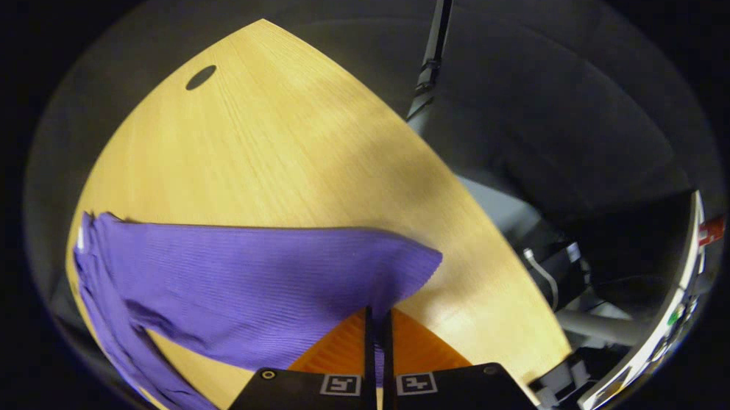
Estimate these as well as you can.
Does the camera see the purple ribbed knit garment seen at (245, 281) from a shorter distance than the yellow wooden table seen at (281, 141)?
yes

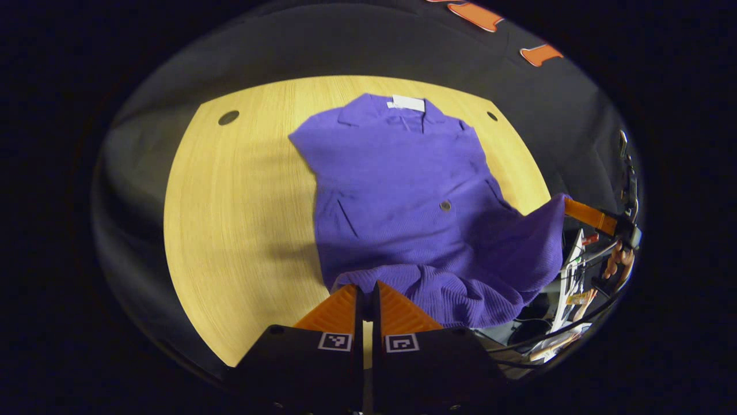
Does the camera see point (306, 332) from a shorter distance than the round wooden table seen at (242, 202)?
yes

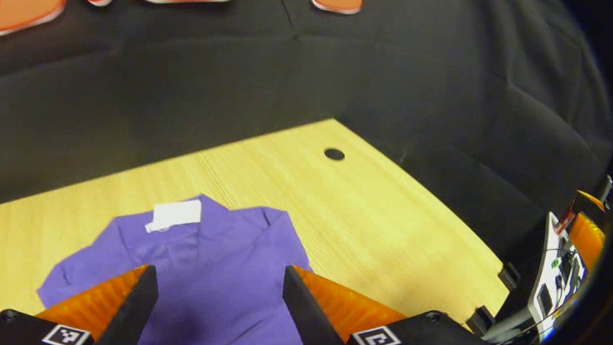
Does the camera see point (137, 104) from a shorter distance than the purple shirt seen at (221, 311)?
no

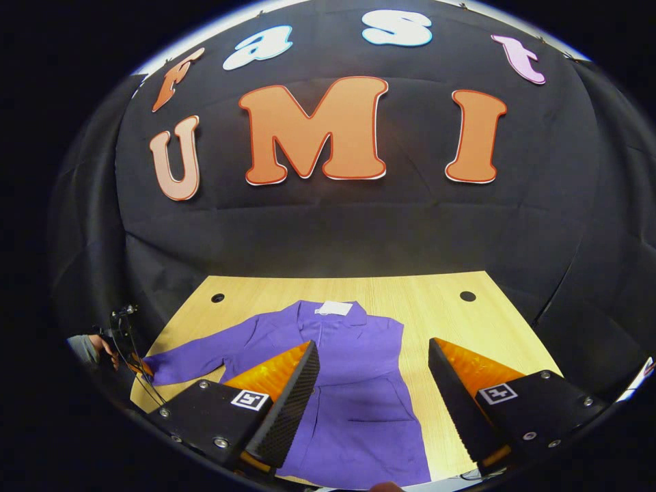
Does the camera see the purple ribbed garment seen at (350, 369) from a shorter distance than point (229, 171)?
yes

